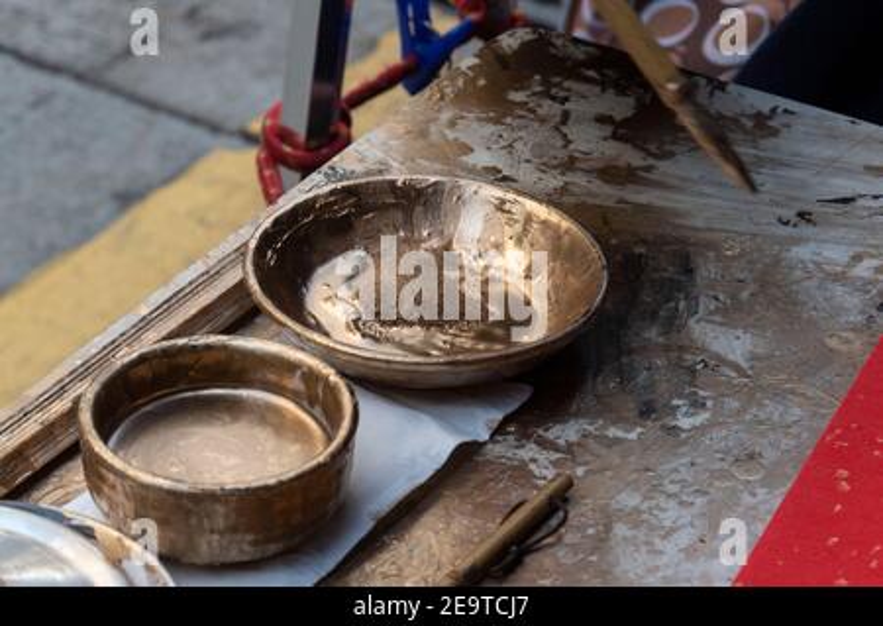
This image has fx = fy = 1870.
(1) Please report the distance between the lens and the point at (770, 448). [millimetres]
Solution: 896 millimetres
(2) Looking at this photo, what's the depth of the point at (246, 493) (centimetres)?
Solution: 77 centimetres
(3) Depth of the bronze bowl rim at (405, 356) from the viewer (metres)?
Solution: 0.89 metres
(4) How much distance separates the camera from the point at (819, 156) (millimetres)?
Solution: 1109 millimetres
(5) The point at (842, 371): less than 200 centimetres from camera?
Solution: yes
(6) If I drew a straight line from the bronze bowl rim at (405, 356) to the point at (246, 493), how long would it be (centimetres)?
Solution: 14 centimetres
